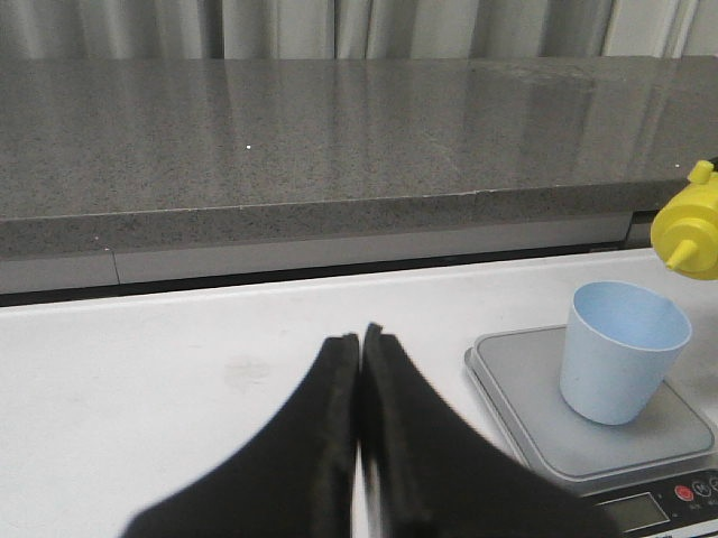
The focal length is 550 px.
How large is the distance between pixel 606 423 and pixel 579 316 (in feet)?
0.28

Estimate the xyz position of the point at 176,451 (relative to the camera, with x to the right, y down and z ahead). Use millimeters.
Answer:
(-135, 153, 408)

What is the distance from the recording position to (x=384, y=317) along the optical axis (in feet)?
1.80

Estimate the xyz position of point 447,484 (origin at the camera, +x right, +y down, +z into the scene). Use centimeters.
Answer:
(1.0, 2.8, 6.5)

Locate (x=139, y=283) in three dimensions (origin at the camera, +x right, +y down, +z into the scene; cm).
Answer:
(-22.5, 4.0, 56.6)

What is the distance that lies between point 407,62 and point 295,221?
0.65m

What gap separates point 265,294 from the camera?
57.4cm

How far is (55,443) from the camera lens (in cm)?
40.9

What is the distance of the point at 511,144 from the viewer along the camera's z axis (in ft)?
2.33

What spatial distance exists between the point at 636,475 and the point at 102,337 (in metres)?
0.45

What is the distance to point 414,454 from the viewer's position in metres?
0.07

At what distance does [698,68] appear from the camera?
1135 millimetres

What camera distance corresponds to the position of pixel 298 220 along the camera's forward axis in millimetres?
555

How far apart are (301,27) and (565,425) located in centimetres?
89.2

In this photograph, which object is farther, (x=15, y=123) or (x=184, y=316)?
(x=15, y=123)

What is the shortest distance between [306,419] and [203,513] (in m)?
0.03

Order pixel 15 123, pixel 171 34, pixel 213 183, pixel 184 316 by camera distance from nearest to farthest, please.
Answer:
pixel 184 316 < pixel 213 183 < pixel 15 123 < pixel 171 34

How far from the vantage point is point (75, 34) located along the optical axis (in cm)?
99.7

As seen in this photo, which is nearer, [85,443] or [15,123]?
[85,443]

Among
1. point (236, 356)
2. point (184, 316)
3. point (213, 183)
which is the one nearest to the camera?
point (236, 356)

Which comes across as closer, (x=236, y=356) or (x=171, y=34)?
(x=236, y=356)

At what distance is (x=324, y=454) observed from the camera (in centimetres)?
7.2

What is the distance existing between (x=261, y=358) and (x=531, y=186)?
0.34m
